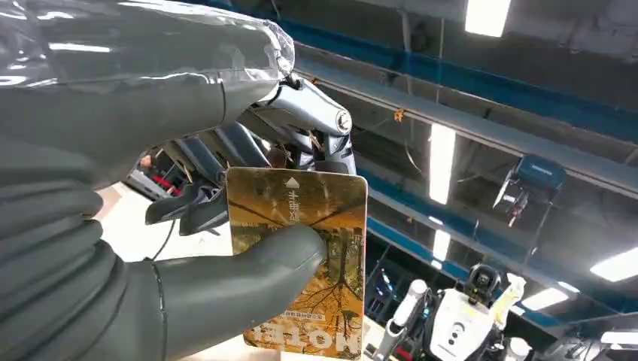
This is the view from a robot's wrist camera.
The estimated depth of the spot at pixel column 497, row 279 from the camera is 193 cm.
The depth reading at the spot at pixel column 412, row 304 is 193 cm.
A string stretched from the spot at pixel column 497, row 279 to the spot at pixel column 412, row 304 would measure 53 cm.
